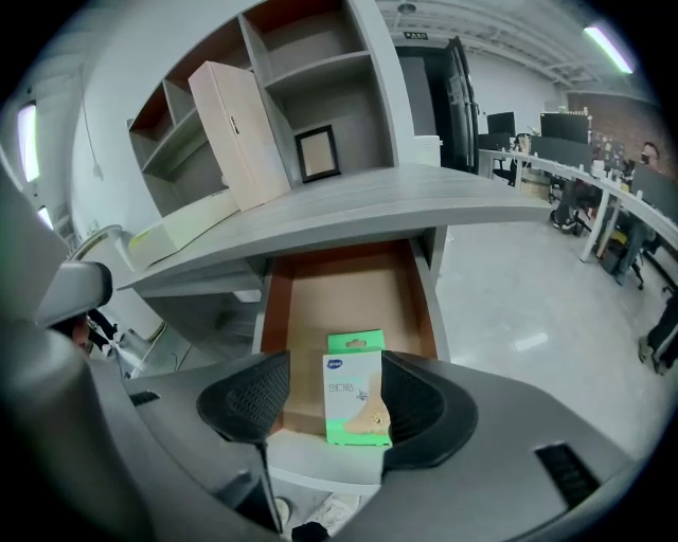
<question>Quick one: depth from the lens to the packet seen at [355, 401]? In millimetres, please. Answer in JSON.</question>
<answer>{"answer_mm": 128}</answer>
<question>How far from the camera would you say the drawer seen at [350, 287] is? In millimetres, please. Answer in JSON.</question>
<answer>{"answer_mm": 205}</answer>
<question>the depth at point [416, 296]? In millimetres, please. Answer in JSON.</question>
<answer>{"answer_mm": 157}</answer>
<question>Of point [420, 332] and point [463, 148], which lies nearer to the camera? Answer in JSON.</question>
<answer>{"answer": "point [420, 332]"}</answer>
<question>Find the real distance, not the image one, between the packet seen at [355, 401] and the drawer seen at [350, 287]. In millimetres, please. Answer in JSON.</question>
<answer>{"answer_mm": 130}</answer>
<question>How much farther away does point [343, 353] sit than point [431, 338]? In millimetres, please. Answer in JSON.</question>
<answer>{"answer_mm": 46}</answer>
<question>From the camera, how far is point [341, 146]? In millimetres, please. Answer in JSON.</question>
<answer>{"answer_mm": 393}</answer>
